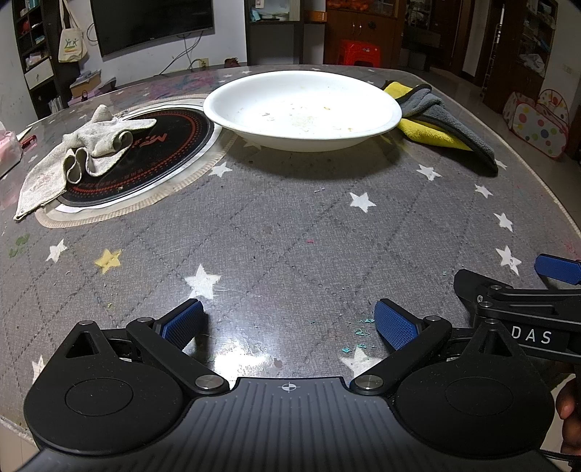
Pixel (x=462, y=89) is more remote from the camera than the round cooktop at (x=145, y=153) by 256.7 centimetres.
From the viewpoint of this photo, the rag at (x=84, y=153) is 24.4 centimetres away.
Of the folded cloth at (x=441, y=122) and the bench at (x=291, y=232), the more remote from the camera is the folded cloth.
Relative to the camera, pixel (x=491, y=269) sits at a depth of 17.1 centimetres.
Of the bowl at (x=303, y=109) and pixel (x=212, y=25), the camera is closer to the bowl at (x=303, y=109).
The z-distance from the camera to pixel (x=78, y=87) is 145.6 centimetres.
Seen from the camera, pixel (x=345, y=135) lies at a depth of 21.1 centimetres.
